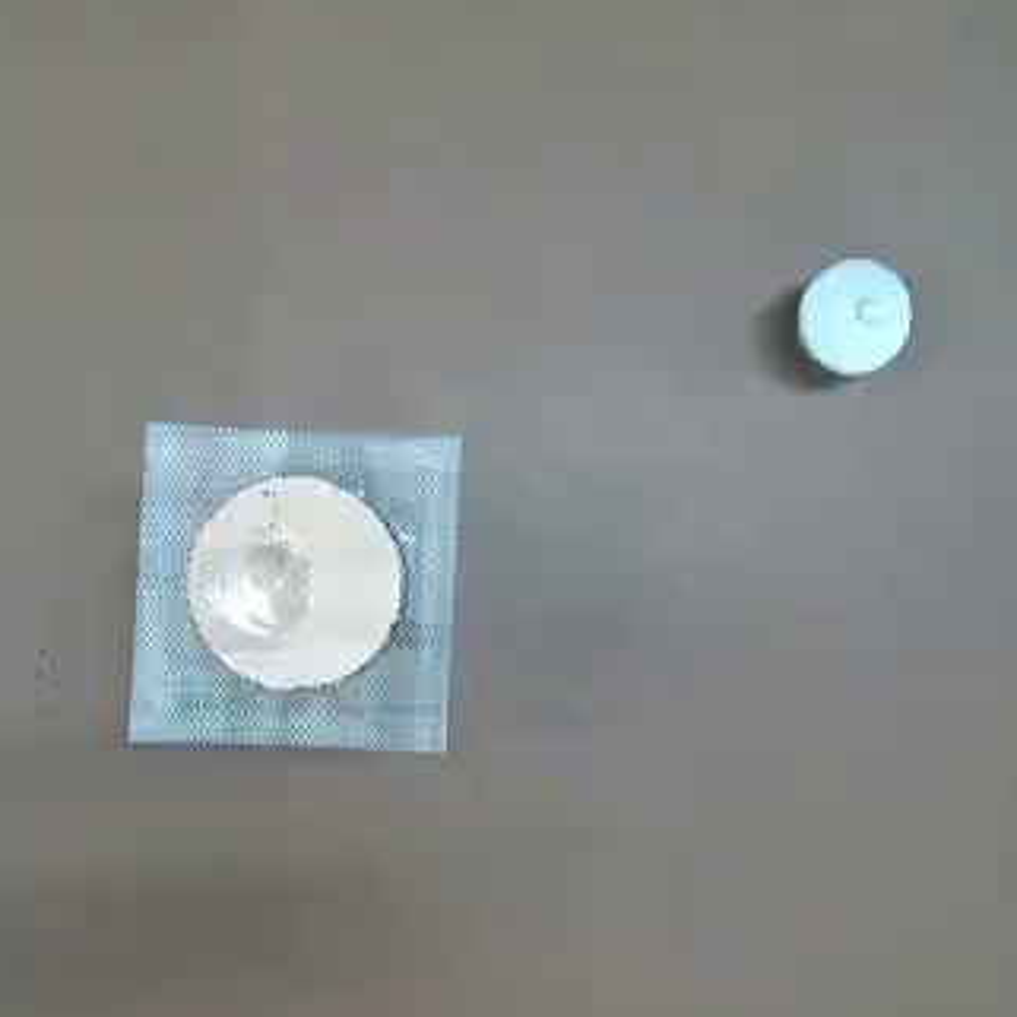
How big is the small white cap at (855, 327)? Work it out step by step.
Real size ~ 5.2 cm
Edge pixels: (855, 261), (855, 375)
Size in pixels = 375 - 261 = 114 px
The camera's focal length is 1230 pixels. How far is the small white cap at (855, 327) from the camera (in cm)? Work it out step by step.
Depth = focal length * real size / size in pixels = 1230 * 5.2 / 114 = 56.1 cm
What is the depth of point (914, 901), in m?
0.605
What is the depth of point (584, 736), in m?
0.605
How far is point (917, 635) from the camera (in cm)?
59.7
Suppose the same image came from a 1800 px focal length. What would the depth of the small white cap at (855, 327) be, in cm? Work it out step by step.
Depth = focal length * real size / size in pixels = 1800 * 5.2 / 114 = 82.1 cm
